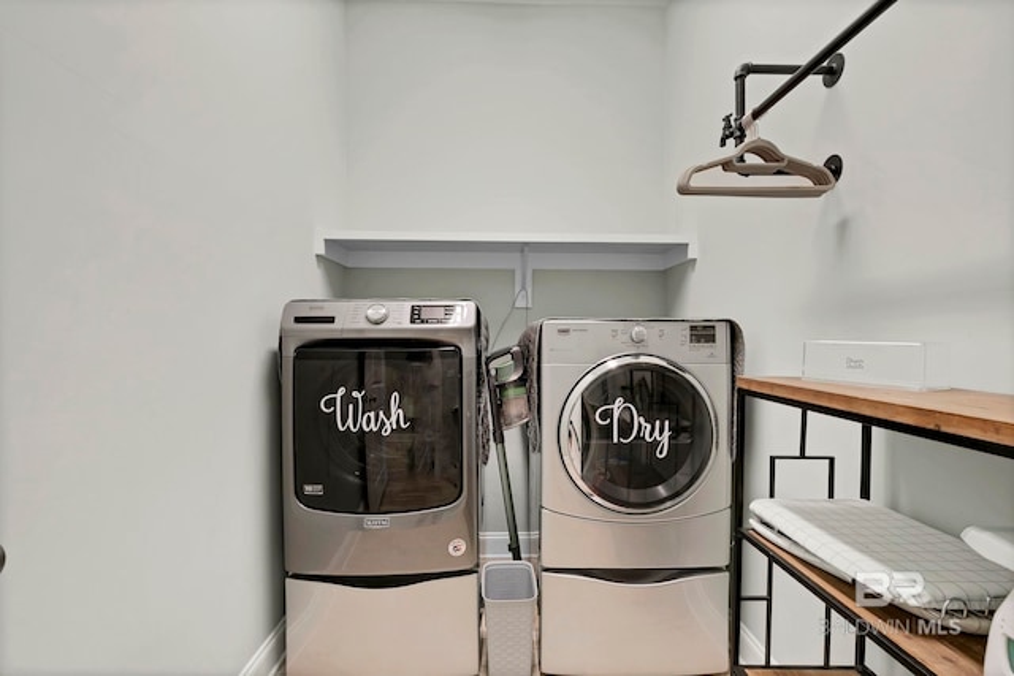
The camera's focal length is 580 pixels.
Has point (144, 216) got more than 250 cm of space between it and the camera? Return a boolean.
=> false
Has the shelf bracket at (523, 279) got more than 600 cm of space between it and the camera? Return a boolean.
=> false
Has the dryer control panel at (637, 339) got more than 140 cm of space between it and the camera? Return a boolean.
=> true
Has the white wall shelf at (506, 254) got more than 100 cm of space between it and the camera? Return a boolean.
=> true
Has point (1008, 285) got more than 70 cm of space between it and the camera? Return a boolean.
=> true
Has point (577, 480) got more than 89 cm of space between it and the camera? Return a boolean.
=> true
